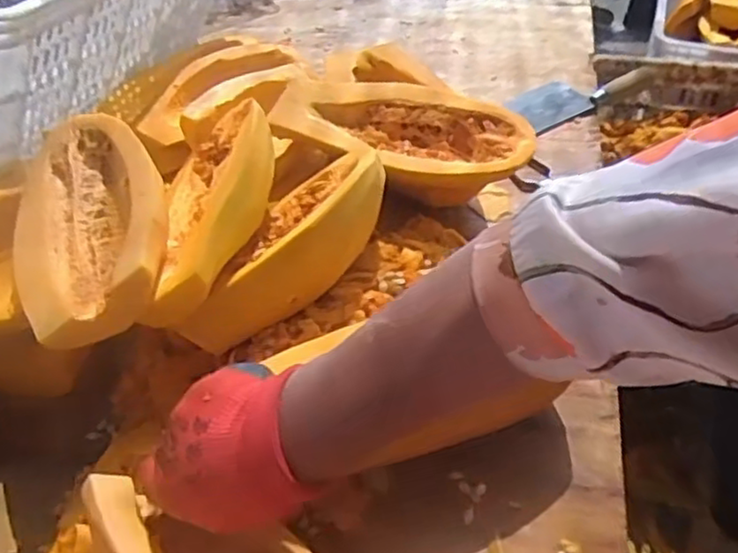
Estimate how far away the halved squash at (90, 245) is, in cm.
54.7
